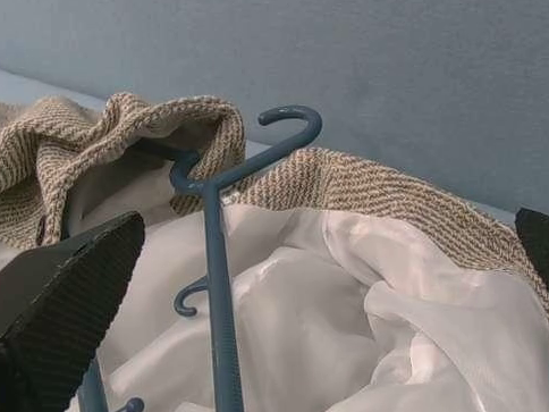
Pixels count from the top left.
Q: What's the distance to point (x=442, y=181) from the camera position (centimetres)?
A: 30.9 centimetres
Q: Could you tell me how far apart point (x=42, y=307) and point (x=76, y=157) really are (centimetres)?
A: 18.3 centimetres
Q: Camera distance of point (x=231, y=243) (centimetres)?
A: 21.8 centimetres
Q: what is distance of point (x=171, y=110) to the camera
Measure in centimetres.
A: 24.7 centimetres
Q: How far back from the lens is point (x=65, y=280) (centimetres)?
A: 7.8 centimetres
